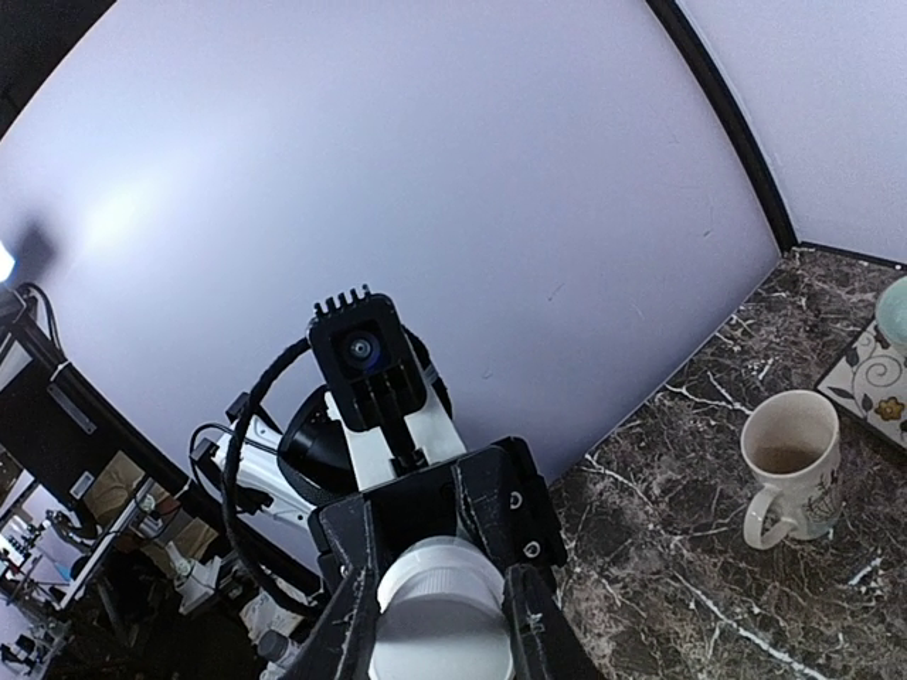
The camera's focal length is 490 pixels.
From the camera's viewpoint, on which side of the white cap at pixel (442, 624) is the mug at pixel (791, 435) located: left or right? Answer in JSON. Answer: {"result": "right"}
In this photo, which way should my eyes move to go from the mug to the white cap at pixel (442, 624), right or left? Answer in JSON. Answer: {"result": "left"}
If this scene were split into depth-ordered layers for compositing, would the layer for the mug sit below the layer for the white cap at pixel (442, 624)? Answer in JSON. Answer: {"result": "yes"}
